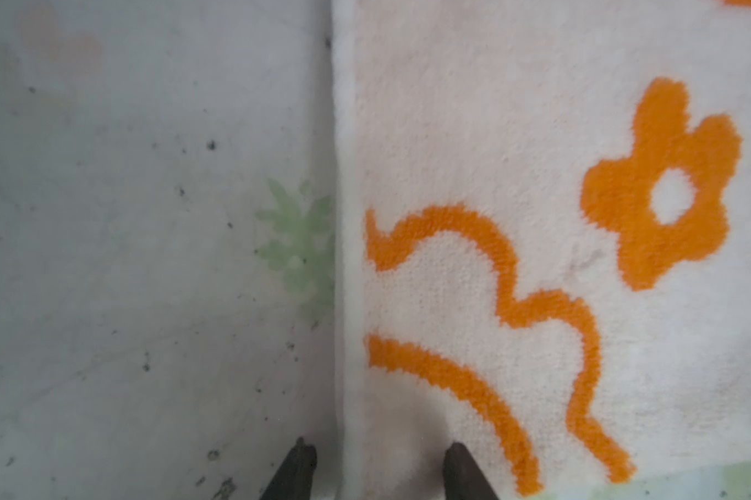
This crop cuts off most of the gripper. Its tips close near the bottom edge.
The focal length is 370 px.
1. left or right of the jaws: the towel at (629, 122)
Right, as far as I can tell.
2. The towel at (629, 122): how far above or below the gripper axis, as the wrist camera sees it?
That's 7.5 cm up, gripper frame.
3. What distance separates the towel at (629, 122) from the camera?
I'd say 9.1 cm.
